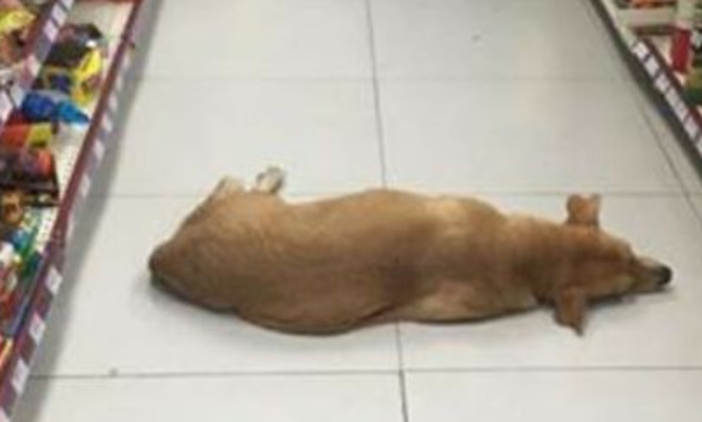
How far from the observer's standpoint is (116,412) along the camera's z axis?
2523mm

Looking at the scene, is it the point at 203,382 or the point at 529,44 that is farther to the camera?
the point at 529,44

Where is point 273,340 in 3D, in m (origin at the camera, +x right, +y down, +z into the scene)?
(-0.15, 0.26, 2.72)

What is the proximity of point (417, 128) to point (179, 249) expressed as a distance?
1.09 m

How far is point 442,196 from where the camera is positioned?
115 inches

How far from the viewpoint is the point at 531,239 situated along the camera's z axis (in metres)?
2.71

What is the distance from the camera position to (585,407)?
100 inches

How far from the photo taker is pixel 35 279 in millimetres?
2548

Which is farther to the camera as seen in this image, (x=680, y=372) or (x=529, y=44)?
(x=529, y=44)

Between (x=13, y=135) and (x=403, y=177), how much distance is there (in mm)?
971

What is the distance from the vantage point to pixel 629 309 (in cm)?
285

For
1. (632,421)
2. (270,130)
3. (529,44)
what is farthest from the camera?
(529,44)

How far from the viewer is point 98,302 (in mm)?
2869

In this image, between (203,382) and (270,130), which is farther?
(270,130)

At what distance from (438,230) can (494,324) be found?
0.80 ft

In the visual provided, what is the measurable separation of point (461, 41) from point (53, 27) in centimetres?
169

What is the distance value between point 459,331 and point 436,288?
112 mm

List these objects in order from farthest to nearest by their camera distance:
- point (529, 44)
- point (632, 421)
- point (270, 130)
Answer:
point (529, 44) → point (270, 130) → point (632, 421)

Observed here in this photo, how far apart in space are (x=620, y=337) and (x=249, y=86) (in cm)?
159

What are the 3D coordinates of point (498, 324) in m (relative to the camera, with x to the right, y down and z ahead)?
(0.30, 0.23, 2.77)

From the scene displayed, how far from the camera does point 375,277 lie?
266cm

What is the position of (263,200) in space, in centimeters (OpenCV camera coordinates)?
(-18, -2, 283)

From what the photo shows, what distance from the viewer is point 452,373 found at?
263 centimetres
